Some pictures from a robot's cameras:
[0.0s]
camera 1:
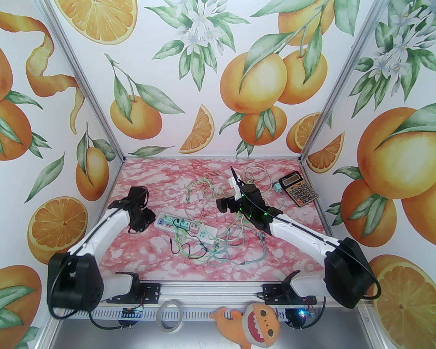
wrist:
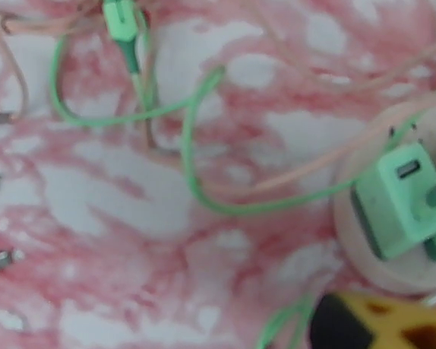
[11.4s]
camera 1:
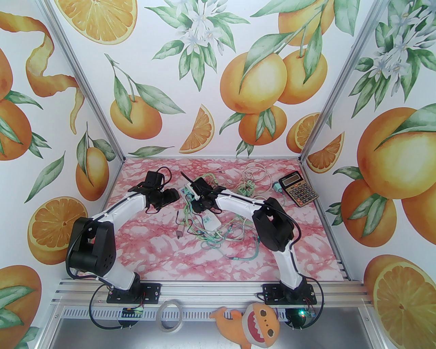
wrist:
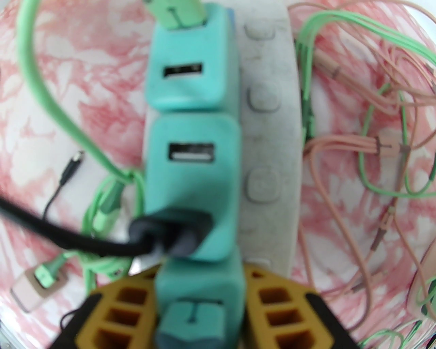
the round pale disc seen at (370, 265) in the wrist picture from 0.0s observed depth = 244 millimeters
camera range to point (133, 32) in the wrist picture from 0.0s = 250 millimeters
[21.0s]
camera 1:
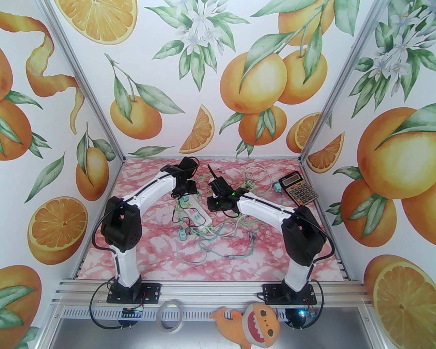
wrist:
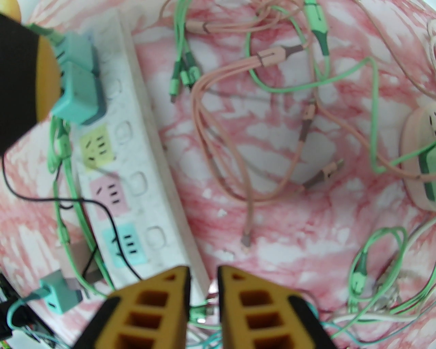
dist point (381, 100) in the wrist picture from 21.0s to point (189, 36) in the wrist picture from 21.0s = 191 millimeters
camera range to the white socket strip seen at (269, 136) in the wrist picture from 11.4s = 98 millimeters
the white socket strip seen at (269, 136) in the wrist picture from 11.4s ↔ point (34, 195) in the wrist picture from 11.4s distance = 180 millimeters
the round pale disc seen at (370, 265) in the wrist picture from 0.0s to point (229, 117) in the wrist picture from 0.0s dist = 115 millimeters
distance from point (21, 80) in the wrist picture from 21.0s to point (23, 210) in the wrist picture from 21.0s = 293 millimeters
